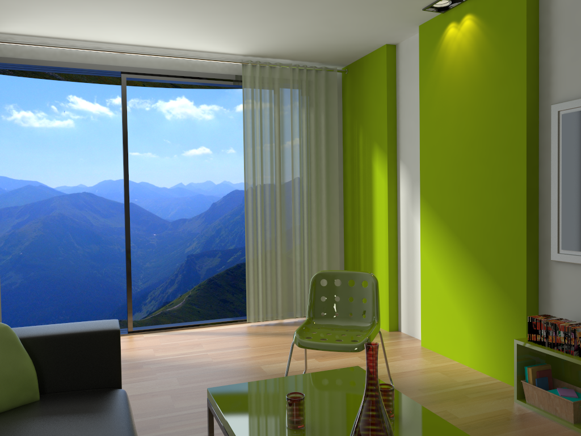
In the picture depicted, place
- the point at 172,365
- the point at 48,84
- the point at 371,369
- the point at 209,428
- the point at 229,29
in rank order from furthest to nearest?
the point at 48,84
the point at 229,29
the point at 172,365
the point at 209,428
the point at 371,369

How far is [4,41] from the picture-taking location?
13.6ft

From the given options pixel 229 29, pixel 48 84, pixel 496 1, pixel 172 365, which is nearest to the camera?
pixel 496 1

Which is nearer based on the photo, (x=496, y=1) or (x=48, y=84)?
(x=496, y=1)

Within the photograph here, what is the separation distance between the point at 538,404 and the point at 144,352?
2909 mm

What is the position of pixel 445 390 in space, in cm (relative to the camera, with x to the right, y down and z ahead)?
(99, 110, 321)

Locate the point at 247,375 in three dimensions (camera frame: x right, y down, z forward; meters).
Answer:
(-0.30, 1.11, 3.55)

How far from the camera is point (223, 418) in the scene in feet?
6.80

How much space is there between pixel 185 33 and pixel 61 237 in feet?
23.6

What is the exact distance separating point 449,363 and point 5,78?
9477 millimetres

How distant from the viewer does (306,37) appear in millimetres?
4343

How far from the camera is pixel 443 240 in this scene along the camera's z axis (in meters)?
3.89

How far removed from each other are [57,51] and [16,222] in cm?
633

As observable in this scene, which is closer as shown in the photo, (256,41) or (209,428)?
(209,428)

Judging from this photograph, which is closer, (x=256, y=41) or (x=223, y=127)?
(x=256, y=41)

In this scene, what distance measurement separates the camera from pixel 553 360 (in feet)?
10.00

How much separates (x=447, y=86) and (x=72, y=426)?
3.28m

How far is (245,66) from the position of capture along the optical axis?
4915 millimetres

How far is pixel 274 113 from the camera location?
503 centimetres

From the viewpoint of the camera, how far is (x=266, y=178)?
16.4 ft

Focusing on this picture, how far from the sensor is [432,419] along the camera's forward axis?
2.01m

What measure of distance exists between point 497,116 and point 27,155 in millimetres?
9092

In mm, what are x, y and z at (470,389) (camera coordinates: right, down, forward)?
(1153, 1098, 3220)
